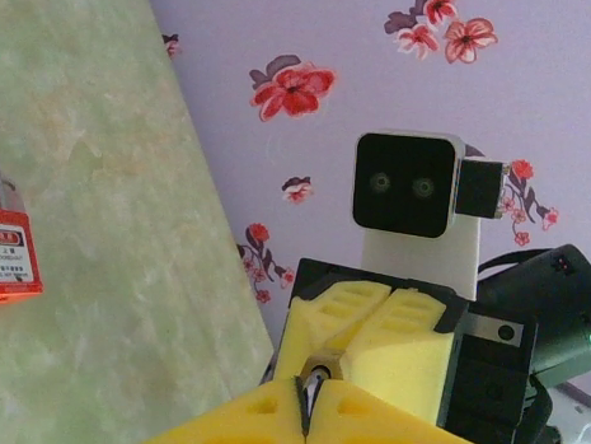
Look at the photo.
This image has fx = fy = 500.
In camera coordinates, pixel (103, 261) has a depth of 36 centimeters.
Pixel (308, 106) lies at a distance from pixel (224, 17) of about 17 centimeters.
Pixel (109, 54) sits 48 centimeters from the camera.
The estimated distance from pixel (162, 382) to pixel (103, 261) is 10 centimeters.
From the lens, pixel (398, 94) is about 68 centimeters away.
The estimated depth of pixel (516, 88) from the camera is 66 centimeters.
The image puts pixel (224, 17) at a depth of 69 centimeters.
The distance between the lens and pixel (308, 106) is 69 centimeters.
